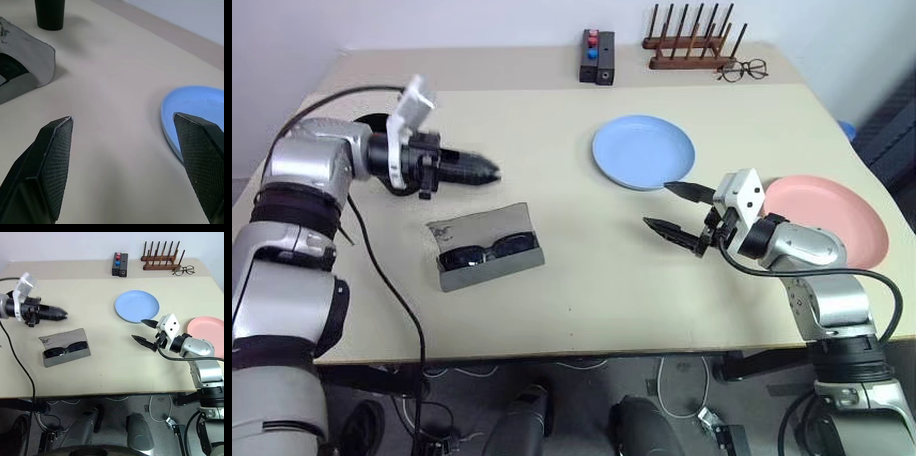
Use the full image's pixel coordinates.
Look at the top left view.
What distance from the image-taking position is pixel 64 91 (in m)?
0.269

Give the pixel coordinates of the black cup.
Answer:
[50, 11]

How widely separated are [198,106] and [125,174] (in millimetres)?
172

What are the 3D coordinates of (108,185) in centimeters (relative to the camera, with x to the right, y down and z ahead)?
(-0.3, 6.8, 17.3)

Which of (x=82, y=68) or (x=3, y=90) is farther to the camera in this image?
(x=82, y=68)

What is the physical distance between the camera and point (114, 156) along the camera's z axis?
0.652 ft

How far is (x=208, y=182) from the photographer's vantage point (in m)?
0.071

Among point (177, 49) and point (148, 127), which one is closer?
point (148, 127)

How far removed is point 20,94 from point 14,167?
208 mm

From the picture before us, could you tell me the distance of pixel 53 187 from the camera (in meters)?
0.068

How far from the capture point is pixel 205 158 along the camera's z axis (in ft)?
0.239

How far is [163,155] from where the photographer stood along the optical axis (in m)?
0.215

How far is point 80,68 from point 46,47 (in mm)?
77

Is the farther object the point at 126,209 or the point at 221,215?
the point at 126,209

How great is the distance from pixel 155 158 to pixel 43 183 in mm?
167

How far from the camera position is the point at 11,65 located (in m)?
0.245

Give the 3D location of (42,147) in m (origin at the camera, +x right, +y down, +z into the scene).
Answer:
(-0.025, 0.013, 0.066)

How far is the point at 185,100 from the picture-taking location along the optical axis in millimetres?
283
